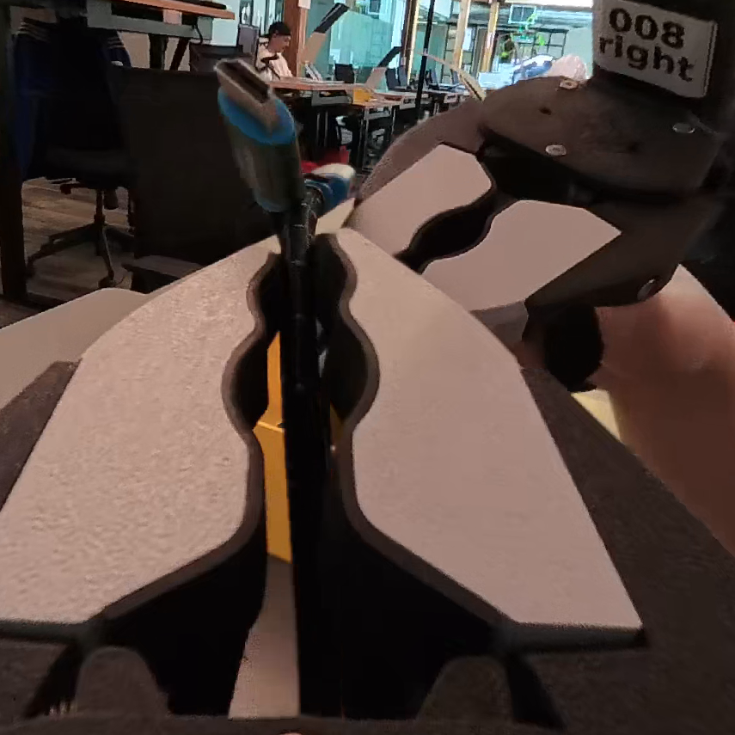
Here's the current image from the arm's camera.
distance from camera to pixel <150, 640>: 7cm
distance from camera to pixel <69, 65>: 290cm
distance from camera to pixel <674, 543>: 8cm
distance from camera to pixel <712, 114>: 22cm
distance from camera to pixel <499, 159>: 22cm
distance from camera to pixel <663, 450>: 32cm
